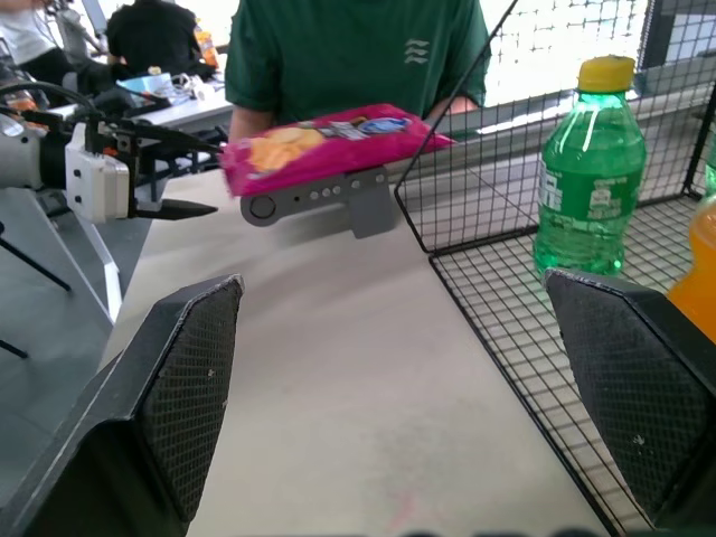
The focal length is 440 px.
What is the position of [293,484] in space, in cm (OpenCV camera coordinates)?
(-3.1, 11.7, 23.7)

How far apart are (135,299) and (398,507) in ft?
1.001

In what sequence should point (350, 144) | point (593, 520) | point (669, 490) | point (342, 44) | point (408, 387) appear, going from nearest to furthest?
point (669, 490)
point (593, 520)
point (408, 387)
point (350, 144)
point (342, 44)

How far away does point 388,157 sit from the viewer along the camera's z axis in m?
0.409

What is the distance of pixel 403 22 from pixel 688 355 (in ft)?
2.767

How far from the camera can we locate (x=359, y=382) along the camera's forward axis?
289mm

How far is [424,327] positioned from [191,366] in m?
0.266

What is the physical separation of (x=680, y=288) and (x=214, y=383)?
8.64 inches

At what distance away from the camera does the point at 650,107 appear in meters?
0.476

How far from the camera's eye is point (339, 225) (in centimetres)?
47.0

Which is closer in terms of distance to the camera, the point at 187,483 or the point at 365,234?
the point at 187,483

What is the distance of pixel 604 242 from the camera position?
30.0 cm

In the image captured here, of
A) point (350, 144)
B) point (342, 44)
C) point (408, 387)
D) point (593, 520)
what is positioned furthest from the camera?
point (342, 44)

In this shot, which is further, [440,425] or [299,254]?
[299,254]

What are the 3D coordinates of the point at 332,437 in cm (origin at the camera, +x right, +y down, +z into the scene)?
(-1.1, 9.9, 25.7)

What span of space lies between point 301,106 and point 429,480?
0.761 meters

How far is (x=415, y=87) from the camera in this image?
0.839 m

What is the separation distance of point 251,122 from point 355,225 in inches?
21.13

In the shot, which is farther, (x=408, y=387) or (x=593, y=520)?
(x=408, y=387)

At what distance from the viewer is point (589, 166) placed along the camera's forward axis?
0.276m

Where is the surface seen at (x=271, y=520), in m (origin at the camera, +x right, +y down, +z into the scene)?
(-0.041, 0.128, 0.222)

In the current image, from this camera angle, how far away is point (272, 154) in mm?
415

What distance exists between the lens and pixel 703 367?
61mm
